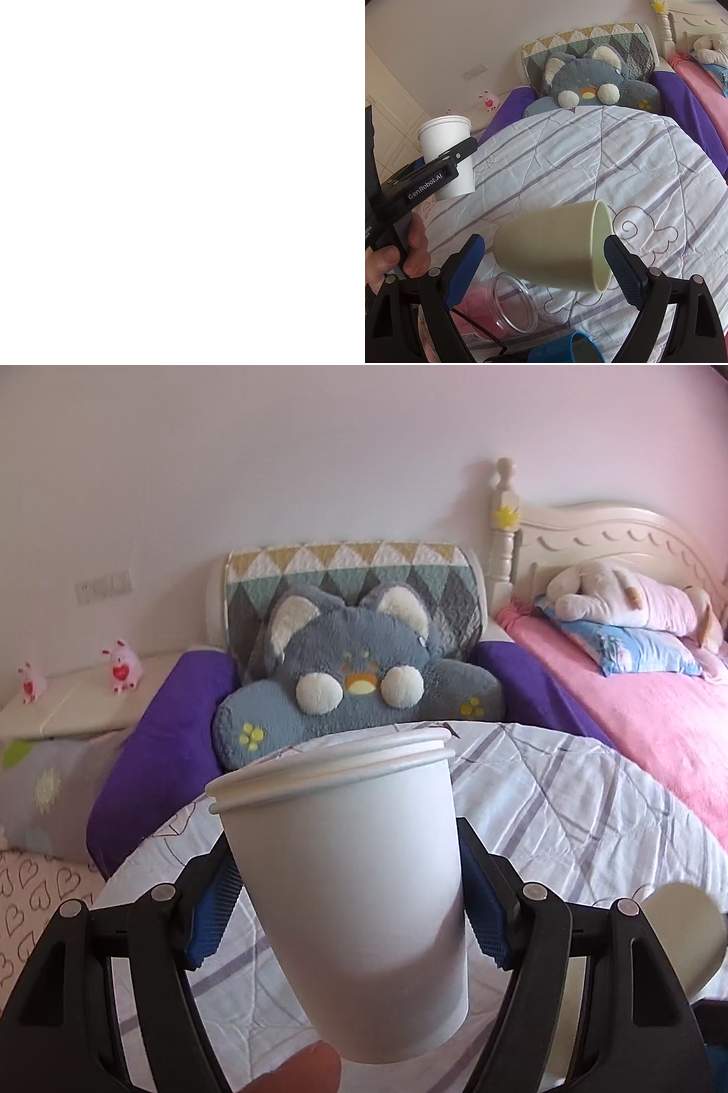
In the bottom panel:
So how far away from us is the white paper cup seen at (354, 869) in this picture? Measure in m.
0.066 metres
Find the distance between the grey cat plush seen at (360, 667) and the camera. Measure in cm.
73.3 centimetres
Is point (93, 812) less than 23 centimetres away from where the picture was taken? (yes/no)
no
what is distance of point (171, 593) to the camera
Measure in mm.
925 millimetres
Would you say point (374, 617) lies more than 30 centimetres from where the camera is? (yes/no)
yes
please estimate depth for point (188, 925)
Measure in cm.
5.9 centimetres
